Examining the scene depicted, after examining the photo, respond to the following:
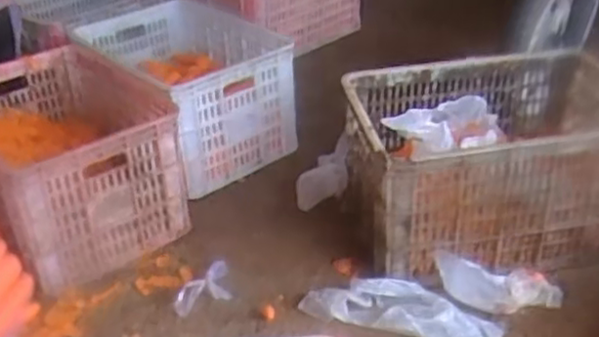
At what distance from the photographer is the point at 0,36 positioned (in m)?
1.75

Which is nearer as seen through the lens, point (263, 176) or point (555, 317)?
point (555, 317)

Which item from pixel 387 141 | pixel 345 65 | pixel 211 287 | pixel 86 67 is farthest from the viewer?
pixel 345 65

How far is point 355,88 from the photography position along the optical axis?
1.55 m

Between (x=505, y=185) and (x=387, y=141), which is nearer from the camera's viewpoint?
(x=505, y=185)

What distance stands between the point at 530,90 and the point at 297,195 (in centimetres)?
59.7

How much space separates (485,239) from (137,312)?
690 millimetres

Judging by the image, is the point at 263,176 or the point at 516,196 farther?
the point at 263,176

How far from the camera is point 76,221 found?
1.42 meters

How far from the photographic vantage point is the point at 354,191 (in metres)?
1.53

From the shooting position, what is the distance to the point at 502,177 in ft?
4.23

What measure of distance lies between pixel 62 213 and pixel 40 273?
137 millimetres

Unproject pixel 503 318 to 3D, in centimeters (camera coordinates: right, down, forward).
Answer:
(37.4, 27.5, 131.3)

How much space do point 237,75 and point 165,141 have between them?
0.28m

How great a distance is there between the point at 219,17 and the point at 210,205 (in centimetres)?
60.7

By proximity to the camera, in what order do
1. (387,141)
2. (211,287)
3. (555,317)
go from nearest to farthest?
(555,317)
(211,287)
(387,141)

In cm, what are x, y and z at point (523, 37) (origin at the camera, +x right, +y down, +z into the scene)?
(58.3, -34.3, 183.0)

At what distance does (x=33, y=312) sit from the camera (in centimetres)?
136.0

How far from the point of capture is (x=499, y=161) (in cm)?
127.2

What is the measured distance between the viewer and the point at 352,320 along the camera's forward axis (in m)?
1.34

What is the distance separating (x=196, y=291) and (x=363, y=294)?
329 millimetres

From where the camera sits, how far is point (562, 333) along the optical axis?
1227 mm

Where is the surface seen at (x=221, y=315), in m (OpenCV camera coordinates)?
(-0.155, 0.288, 1.393)
